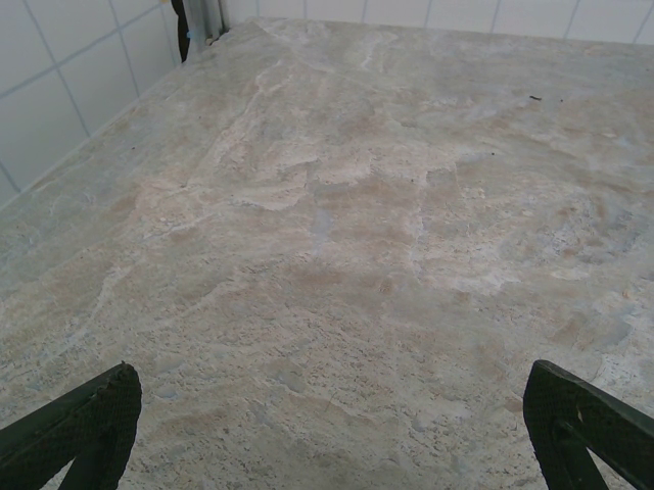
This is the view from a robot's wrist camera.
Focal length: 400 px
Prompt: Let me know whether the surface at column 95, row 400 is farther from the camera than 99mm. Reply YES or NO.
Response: NO.

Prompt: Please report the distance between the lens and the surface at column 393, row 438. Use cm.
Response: Maybe 14cm.

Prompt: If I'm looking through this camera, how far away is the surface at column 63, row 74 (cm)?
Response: Its depth is about 31cm.

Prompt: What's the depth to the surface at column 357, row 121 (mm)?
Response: That's 292mm.

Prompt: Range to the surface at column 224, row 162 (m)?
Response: The depth is 0.26m.

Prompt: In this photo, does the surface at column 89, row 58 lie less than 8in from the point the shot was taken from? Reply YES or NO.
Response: NO.

